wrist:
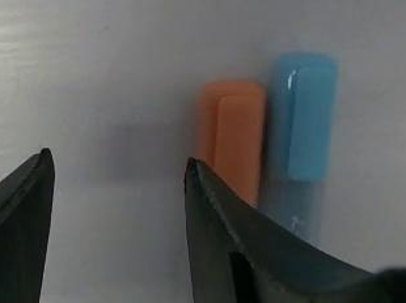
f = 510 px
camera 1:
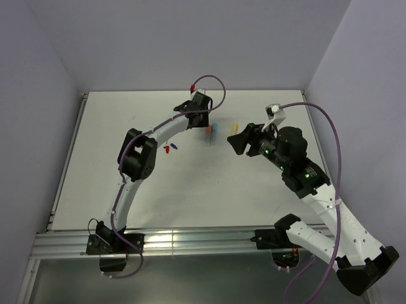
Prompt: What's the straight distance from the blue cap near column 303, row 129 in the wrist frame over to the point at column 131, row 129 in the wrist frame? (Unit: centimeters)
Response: Around 6.1 centimeters

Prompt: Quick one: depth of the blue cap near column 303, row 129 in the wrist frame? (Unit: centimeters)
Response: Around 18.6 centimeters

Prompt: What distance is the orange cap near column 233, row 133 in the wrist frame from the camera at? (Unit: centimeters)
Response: Around 18.1 centimeters

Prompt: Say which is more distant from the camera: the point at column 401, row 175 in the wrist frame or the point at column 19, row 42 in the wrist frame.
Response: The point at column 401, row 175 in the wrist frame

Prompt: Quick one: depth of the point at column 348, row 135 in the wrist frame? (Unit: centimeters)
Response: Around 20.5 centimeters

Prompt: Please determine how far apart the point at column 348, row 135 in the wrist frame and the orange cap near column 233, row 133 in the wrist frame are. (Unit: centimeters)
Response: Around 5.1 centimeters

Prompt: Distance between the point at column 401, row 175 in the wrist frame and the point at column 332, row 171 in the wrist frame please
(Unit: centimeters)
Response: Around 2.9 centimeters

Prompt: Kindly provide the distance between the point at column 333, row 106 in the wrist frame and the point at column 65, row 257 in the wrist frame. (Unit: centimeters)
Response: Around 11.2 centimeters

